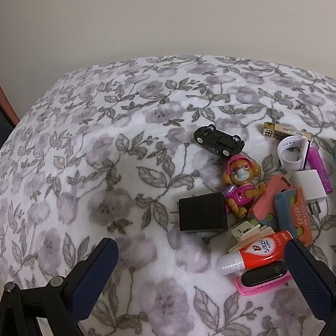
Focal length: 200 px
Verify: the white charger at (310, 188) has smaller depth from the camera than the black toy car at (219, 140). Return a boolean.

True

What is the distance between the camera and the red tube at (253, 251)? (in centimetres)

15.2 centimetres.

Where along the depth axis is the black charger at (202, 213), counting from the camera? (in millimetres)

206 millimetres.

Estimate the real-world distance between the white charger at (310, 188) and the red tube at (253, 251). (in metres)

0.122 metres.

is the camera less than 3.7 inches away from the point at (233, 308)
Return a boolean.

False

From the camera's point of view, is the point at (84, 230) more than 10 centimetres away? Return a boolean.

True

